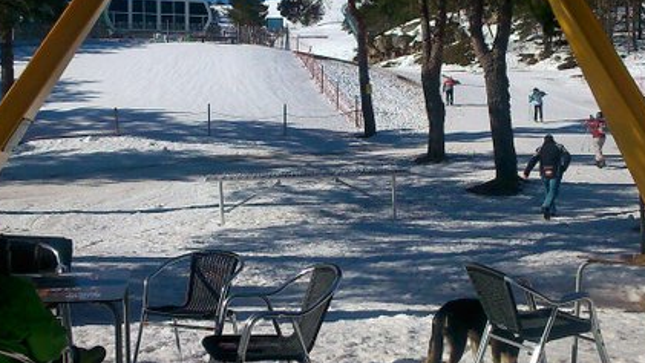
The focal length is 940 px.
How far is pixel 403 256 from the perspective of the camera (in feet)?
40.4

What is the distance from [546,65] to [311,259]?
50.6 m

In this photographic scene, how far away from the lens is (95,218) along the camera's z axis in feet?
54.8

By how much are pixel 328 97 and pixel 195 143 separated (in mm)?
13494

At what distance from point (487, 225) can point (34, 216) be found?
8247 mm

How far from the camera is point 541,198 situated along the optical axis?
17.4 metres

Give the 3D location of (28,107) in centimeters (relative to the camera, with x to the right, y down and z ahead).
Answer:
(-244, -61, 782)

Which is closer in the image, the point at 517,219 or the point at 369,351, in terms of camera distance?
the point at 369,351

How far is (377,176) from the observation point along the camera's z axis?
21075mm

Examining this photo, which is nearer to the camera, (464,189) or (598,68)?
(598,68)

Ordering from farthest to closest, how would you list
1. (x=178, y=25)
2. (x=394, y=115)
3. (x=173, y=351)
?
(x=178, y=25) → (x=394, y=115) → (x=173, y=351)

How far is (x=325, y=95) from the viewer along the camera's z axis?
43.5 meters

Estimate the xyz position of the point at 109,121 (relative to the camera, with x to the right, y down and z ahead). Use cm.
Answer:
(-787, -221, 3472)

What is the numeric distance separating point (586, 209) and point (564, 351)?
9.67m

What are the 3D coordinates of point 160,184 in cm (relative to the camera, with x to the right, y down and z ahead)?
(-371, 7, 2149)

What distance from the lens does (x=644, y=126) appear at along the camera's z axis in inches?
339

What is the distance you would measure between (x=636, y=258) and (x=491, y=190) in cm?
1142

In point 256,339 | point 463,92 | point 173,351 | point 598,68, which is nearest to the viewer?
point 256,339

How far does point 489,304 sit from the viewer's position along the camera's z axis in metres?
5.66

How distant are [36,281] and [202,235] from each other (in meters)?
8.49

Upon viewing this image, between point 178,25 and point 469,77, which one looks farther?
point 178,25

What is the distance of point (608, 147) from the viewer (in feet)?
89.3

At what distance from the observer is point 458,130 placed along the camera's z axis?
3397 centimetres
